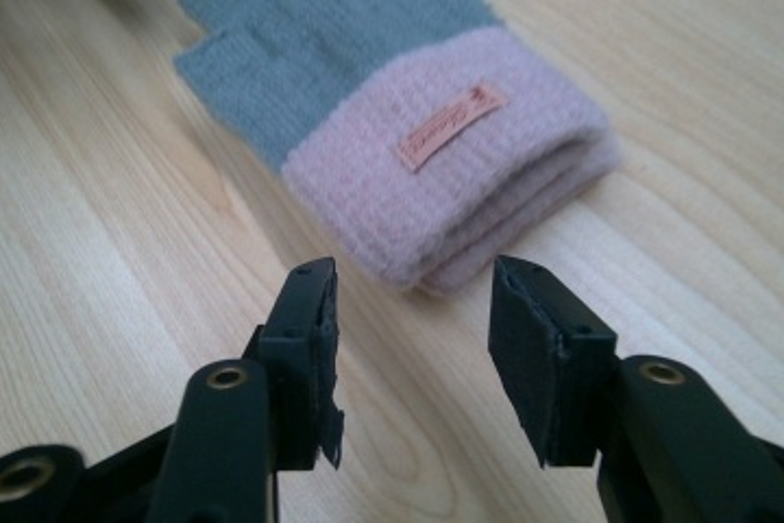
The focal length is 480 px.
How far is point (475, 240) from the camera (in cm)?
13.6
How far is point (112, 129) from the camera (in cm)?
18.1
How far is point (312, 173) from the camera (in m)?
0.133
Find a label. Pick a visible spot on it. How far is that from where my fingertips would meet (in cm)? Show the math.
Where the fingertips would meet: pixel (411, 288), depth ≈ 11.2 cm
Label: pixel (482, 101), depth ≈ 12.5 cm
Ahead = object depth − fingertip depth = 12.5 − 11.2 = 1.3 cm
Right of the fingertips ≈ 2.0 cm
Down from the fingertips ≈ -4.9 cm
Distance = √(ahead² + right² + down²) = √(1.3² + 2.0² + (-4.9)²) = 5.4 cm
